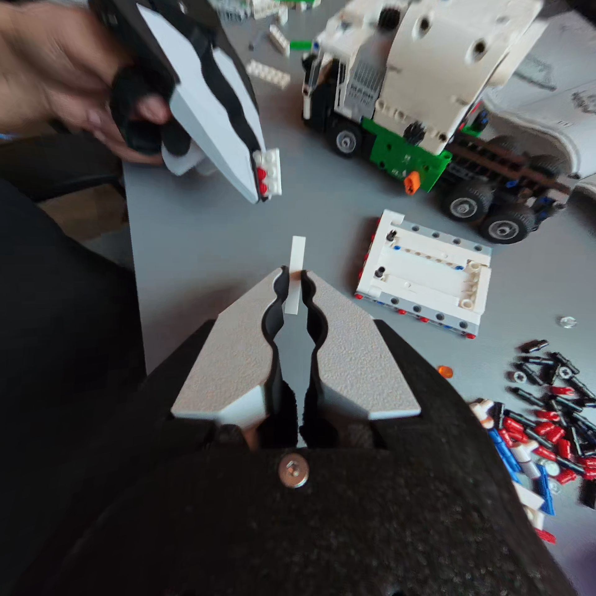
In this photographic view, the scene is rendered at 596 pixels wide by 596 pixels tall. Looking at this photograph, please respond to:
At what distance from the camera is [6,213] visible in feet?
0.587

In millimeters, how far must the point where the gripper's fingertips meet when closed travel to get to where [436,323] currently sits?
109

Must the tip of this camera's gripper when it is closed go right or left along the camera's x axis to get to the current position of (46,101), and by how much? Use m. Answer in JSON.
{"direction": "left", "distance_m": 0.187}

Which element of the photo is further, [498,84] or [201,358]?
[498,84]

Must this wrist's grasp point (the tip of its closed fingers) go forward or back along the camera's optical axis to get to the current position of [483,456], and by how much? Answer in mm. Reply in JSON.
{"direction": "back", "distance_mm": 97}

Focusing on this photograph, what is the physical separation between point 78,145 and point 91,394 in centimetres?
30.3

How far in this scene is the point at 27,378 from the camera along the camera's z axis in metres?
0.153

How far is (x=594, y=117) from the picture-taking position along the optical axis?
20.9cm

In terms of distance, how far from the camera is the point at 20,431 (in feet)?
0.470

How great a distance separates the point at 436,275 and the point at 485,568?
180 mm

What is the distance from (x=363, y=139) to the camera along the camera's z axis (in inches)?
8.12

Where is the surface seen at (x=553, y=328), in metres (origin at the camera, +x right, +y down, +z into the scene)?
(0.182, 0.022, 0.178)

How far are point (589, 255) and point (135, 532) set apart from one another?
1.006ft

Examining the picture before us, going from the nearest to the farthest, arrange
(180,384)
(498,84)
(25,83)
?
(180,384) < (498,84) < (25,83)

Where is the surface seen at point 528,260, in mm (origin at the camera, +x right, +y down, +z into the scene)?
(180, -29, 195)

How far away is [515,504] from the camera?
4.8 centimetres

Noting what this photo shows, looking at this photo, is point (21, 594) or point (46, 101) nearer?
point (21, 594)

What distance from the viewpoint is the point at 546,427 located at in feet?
0.503

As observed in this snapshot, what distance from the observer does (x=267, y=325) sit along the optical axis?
0.095 metres

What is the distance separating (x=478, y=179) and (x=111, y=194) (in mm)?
1404

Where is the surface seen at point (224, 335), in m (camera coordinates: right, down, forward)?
(-0.026, 0.013, 0.088)

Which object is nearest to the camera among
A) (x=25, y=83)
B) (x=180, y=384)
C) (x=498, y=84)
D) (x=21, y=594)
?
(x=21, y=594)

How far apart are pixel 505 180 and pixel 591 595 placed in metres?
0.248

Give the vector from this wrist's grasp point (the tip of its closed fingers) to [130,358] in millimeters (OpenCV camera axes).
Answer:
(-142, 67, 61)

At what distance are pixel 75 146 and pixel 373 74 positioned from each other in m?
0.345

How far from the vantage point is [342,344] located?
0.085m

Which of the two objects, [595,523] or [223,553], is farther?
[595,523]
